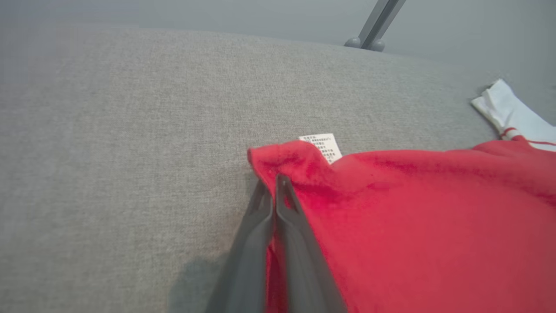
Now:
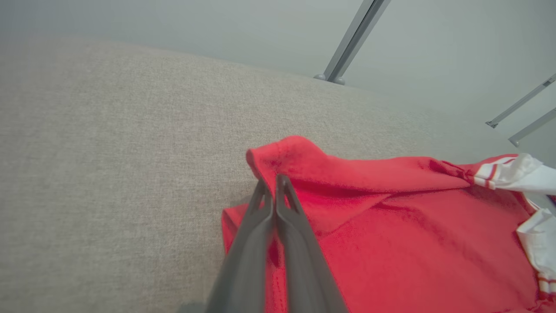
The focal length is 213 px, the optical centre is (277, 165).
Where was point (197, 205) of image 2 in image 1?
[187, 276]
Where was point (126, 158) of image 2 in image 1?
[92, 204]
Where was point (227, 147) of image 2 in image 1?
[232, 171]
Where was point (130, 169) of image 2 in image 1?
[96, 222]
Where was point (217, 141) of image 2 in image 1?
[218, 164]
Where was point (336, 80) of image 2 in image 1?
[373, 44]
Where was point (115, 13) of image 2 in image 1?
out of view
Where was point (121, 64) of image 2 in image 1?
[98, 56]
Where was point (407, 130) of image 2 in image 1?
[479, 116]
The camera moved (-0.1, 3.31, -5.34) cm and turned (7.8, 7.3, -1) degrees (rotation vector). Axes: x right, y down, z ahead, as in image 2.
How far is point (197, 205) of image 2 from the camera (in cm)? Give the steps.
Match in image 1: (187, 276)
Lens distortion: small
Without the rotation = (187, 276) rotated by (-7.8, -7.3, 1) degrees = (140, 324)
Disparity in y = 324 - 205 = 119 px
Pixels from centre = 324 - 165 = 159 px
Depth = (focal length · move down - pixels from centre · move ahead) / disparity = (213 · 3.31 - 159 · (-5.34)) / 119 = (705.03 - (-849.06)) / 119 = 1554.09 / 119 = 13.1 cm
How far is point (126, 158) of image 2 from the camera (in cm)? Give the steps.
Match in image 1: (92, 204)
Lens distortion: too large to triangulate
Depth by eye ≈ 13.4 cm
